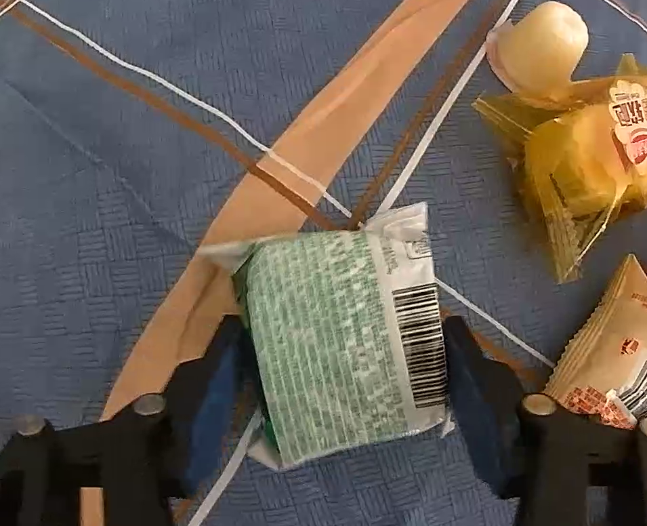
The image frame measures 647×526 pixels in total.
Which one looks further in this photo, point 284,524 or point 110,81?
point 110,81

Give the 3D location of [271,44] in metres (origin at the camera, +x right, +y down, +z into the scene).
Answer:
(-0.022, -0.087, 0.149)

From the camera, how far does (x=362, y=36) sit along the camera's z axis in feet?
0.51

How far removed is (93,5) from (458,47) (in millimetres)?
174

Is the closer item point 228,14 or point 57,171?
point 57,171

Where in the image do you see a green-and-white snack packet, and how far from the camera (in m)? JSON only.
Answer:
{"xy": [342, 343], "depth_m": 0.106}

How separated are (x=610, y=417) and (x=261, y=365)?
11.0cm

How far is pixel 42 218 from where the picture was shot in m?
0.13

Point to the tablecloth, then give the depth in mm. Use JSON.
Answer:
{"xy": [71, 160], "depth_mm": 132}

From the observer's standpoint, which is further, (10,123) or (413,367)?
(10,123)

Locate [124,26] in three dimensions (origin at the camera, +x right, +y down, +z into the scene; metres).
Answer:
(-0.090, -0.101, 0.146)

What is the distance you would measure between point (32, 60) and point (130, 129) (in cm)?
7.6

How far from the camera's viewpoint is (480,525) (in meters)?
0.12

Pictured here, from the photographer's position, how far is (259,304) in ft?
0.35

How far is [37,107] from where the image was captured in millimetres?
136

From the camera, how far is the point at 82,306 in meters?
0.12

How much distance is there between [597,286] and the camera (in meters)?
0.14

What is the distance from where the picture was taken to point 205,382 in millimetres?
88

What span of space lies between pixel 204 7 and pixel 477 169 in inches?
5.28
